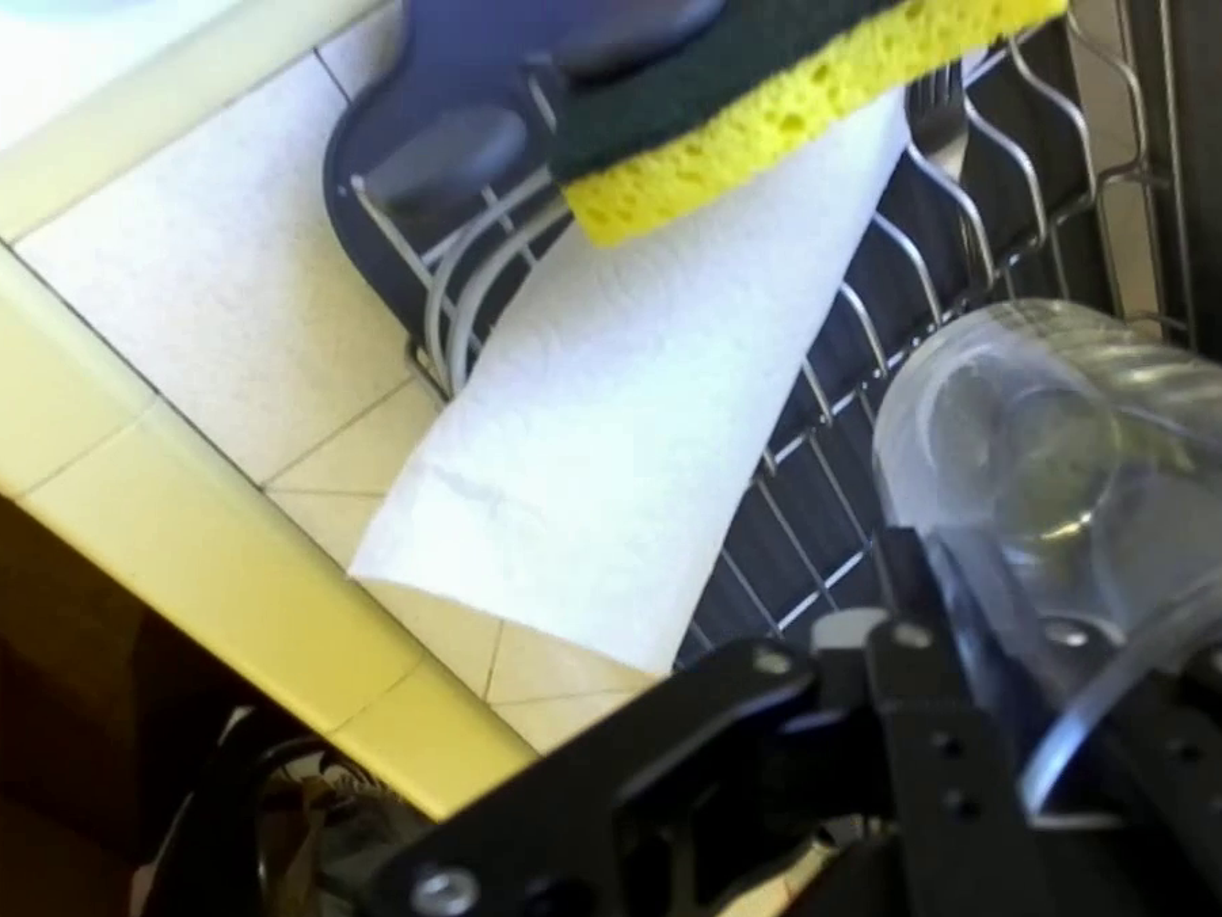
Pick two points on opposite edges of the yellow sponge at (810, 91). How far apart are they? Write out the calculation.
Actual size ≈ 1.5 cm
Edges: (794, 61), (829, 126)
Size in pixels = √((829 − 794)² + (126 − 61)²) = 74 px
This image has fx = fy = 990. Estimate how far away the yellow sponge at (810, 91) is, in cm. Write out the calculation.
Distance from the camera = focal length × actual size ÷ size in pixels = 990 × 1.5 ÷ 74 = 20.1 cm
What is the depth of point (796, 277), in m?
0.285
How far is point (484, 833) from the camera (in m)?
0.091
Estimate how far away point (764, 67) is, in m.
0.205
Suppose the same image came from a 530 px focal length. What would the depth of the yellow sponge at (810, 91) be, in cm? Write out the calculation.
Distance from the camera = focal length × actual size ÷ size in pixels = 530 × 1.5 ÷ 74 = 10.7 cm
